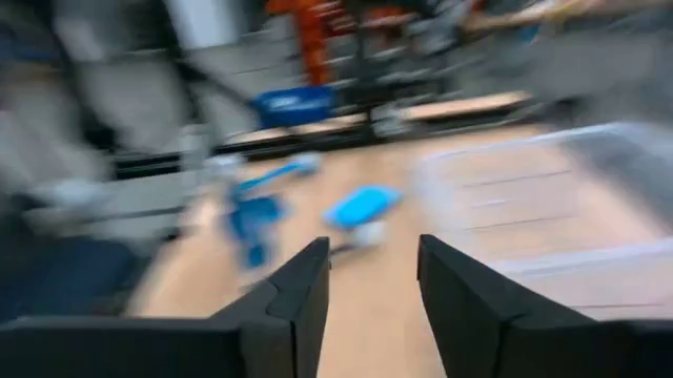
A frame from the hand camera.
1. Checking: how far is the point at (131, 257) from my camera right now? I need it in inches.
Maybe 39.8 inches.
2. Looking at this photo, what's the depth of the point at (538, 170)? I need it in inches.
16.9 inches or so.
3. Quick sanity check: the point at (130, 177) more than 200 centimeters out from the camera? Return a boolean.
False
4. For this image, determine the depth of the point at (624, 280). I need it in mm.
Looks like 276 millimeters.
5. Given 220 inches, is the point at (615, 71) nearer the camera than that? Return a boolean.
True
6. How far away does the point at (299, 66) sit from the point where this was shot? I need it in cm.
272.5 centimeters, roughly.
